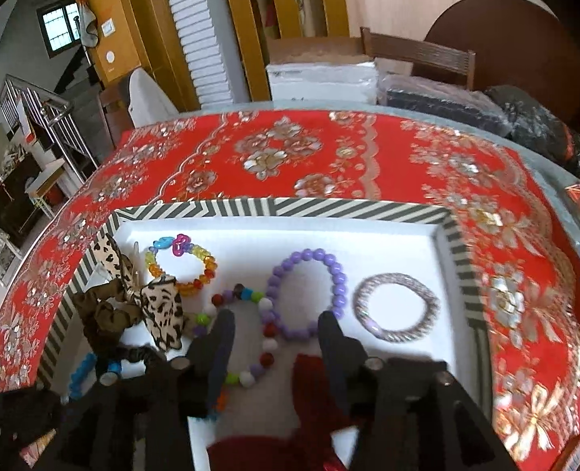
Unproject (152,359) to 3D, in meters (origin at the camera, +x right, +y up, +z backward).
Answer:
(-0.099, -0.089, -0.141)

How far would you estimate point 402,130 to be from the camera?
1.112 ft

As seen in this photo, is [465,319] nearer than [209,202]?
Yes

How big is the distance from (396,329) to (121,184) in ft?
1.405

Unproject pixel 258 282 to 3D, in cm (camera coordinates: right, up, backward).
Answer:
(-2.4, -3.6, -18.5)

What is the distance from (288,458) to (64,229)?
0.455 m

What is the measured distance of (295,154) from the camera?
1.018 feet

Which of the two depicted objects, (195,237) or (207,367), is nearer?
(207,367)

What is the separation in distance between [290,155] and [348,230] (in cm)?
15.5

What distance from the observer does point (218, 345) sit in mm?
84

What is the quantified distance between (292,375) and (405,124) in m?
0.398

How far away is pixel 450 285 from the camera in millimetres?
160

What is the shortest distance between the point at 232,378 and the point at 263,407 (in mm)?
28

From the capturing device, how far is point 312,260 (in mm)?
192

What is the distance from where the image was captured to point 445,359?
0.128 meters

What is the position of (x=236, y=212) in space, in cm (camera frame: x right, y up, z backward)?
(-4.6, 2.0, -20.7)

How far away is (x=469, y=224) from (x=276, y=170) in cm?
22.9

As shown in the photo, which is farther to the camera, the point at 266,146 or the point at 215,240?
the point at 266,146

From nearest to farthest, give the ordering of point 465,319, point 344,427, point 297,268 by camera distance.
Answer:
point 344,427, point 465,319, point 297,268

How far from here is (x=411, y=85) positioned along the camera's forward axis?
1.471 feet

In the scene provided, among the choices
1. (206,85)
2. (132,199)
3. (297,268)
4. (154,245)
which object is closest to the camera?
(297,268)

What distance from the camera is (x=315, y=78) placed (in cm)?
47.7

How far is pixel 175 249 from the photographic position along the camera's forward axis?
21.3 centimetres
